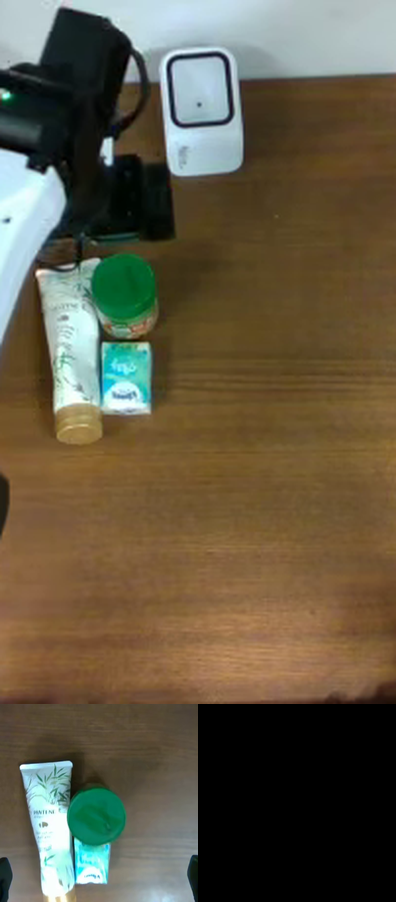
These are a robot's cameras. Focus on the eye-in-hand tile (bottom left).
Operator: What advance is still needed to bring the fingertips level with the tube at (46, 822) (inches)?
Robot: 5.2 inches
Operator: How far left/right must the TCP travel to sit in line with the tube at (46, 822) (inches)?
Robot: 2.8 inches left
